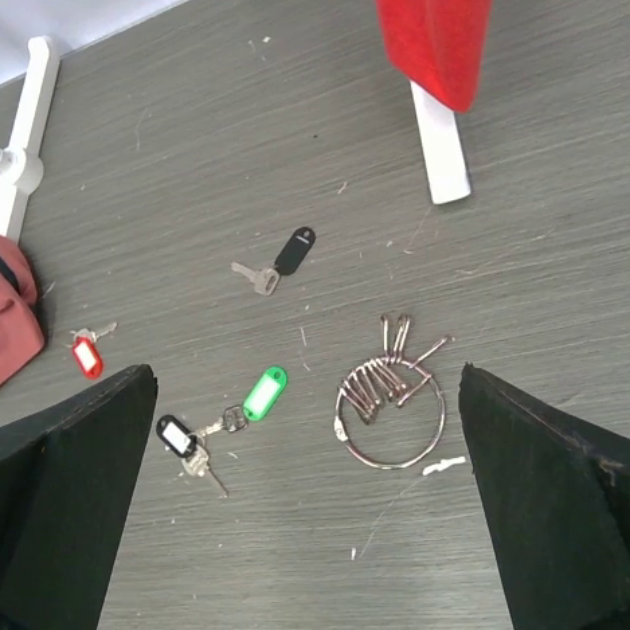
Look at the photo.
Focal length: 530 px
[request] Sweeping across the image from its right edge, which of the red-tagged key seen at (87,355) or the green-tagged key seen at (266,392) would the gripper draw level with first?
[reply] the green-tagged key
[request] Which arrow key, right or left, moves a cursor on this image from the green-tagged key seen at (266,392) toward the red-tagged key seen at (87,355)?
[reply] left
[request] Which side should I shove the black-tagged key seen at (175,434) from, right or left, so it slides out of the frame across the closer side edge?
[reply] right
